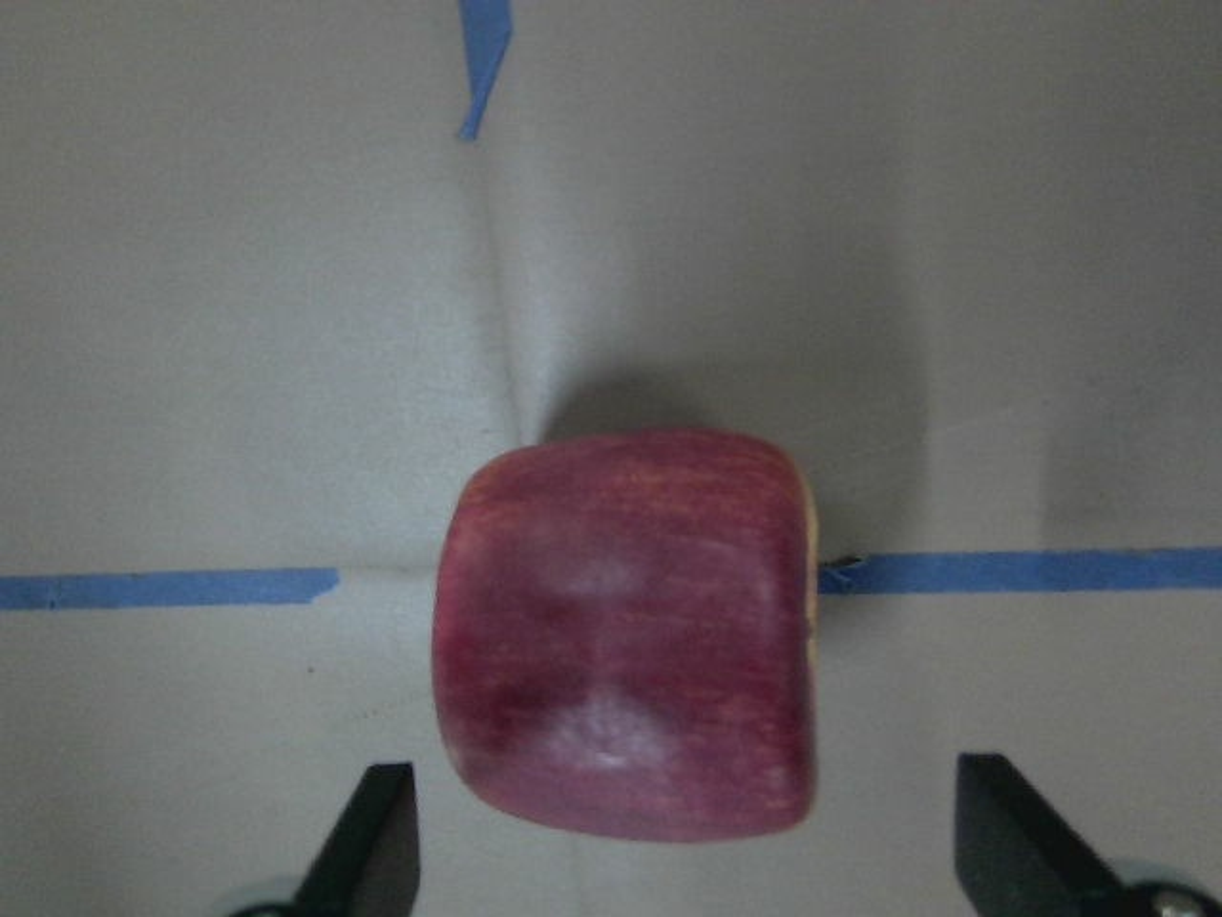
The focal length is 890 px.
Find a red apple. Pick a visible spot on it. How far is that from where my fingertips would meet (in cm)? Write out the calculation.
Where the fingertips would meet: pixel (680, 778), depth ≈ 16.0 cm
Red apple: pixel (625, 581), depth ≈ 14.0 cm
Ahead = object depth − fingertip depth = 14.0 − 16.0 = -2.0 cm
Right of the fingertips ≈ -1.0 cm
Down from the fingertips ≈ -3.8 cm
Total distance = √(ahead² + right² + down²) = √((-2.0)² + (-1.0)² + (-3.8)²) = 4.4 cm
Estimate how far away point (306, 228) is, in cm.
18.9
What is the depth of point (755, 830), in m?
0.14
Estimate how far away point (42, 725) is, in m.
0.25
